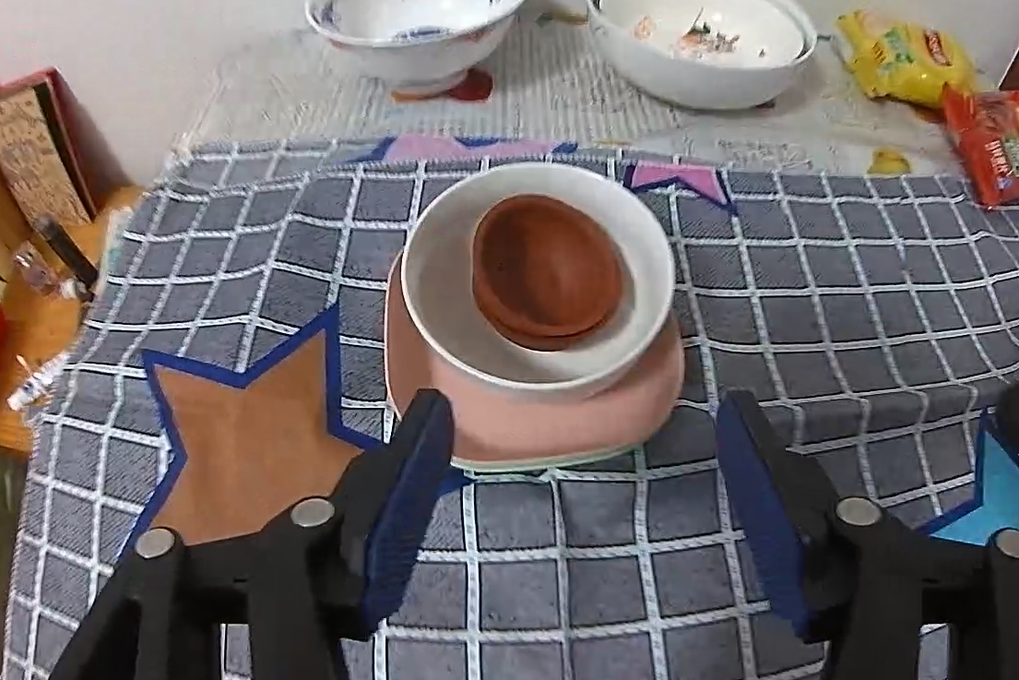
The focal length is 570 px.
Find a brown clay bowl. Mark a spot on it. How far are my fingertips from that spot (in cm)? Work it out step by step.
Where the fingertips would meet: pixel (584, 407), depth ≈ 13.1 cm
Brown clay bowl: pixel (546, 274), depth ≈ 27.7 cm
Ahead = object depth - fingertip depth = 27.7 - 13.1 = 14.6 cm
Right of the fingertips ≈ -1.9 cm
Down from the fingertips ≈ -2.7 cm
Total distance = √(ahead² + right² + down²) = √(14.6² + (-1.9)² + (-2.7)²) = 15.0 cm
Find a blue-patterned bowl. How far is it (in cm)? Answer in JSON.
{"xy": [420, 18], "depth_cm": 46.7}
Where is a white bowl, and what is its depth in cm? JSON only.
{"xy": [447, 304], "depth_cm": 24.6}
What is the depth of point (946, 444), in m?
0.28
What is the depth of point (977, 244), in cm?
37.9
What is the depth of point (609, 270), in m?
0.28
